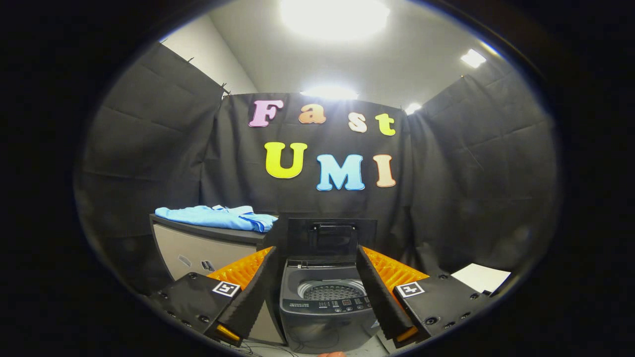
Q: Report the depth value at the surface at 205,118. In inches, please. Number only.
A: 33.5
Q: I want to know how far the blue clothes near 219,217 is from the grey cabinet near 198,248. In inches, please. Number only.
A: 4.6
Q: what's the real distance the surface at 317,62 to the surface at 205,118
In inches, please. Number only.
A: 63.1
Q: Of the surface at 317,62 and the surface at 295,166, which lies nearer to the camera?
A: surface at 295,166
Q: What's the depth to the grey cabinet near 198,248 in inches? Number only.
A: 10.5
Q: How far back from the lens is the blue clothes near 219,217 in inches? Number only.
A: 13.3
